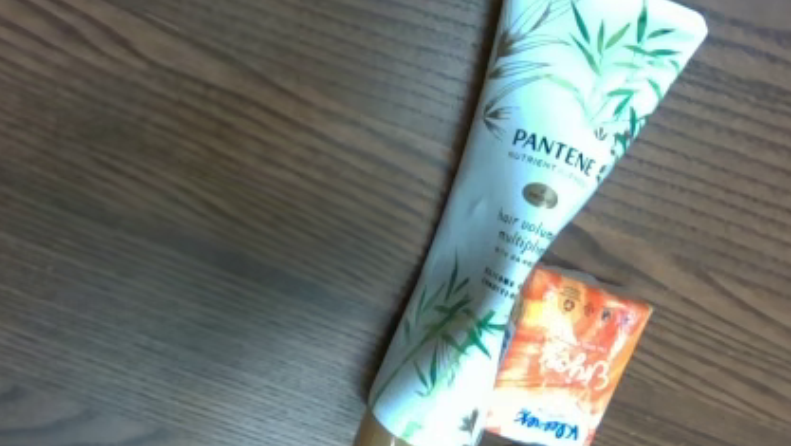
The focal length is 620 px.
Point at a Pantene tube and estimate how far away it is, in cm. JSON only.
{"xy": [596, 42], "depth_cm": 21.3}
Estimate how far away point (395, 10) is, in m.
0.230
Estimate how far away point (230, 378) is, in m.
0.271
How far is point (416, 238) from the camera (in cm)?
25.9
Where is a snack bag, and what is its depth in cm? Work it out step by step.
Location: (579, 325)
Opposite edges: (524, 441), (593, 285)
Apparent size = √((593 − 524)² + (441 − 285)²) = 171 px
Actual size ≈ 7.4 cm
Depth = focal length × actual size ÷ apparent size = 620 × 7.4 ÷ 171 = 26.8 cm
